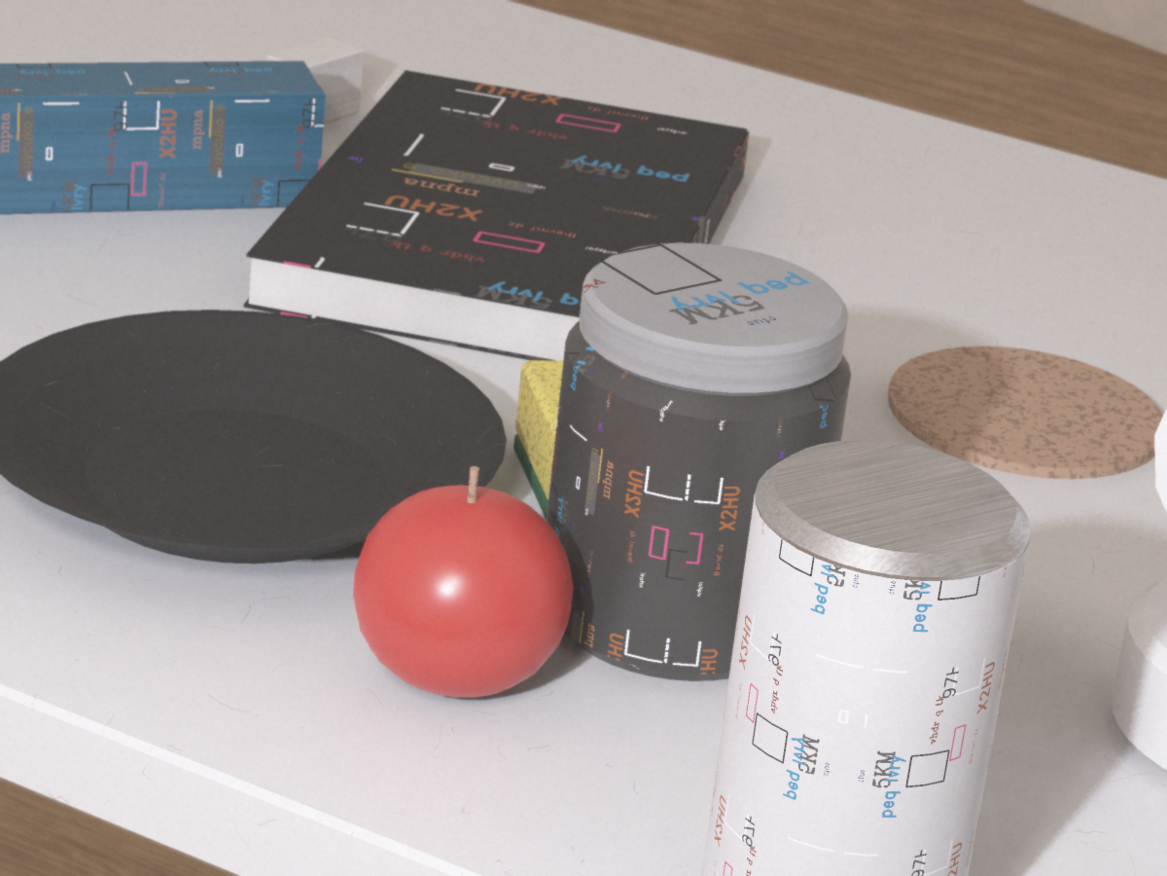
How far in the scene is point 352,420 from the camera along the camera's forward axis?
1.020 m

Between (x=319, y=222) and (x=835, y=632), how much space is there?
442 millimetres

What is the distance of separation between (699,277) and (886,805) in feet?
0.664

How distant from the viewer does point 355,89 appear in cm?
128.3

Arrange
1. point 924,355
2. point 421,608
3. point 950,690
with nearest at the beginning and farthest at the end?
point 950,690 < point 421,608 < point 924,355

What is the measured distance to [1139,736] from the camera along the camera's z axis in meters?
0.889

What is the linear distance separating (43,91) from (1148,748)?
489mm

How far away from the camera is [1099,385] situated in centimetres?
111.1

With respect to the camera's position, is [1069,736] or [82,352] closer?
[1069,736]

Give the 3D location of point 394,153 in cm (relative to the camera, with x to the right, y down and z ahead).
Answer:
(-7.2, -10.8, 119.9)

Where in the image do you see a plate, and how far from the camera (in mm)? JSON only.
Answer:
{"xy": [237, 430], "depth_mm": 1012}

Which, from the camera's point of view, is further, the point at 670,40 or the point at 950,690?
the point at 670,40

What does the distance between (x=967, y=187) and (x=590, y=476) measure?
44.1cm

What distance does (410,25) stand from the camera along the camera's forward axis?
139.5cm

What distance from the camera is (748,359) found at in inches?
33.85

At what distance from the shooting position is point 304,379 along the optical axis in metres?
1.034

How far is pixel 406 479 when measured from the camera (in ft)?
3.237

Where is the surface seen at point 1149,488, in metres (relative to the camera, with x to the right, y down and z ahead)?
(0.188, 0.017, 1.051)

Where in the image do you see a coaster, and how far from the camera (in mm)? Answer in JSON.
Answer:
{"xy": [1025, 412], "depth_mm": 1085}
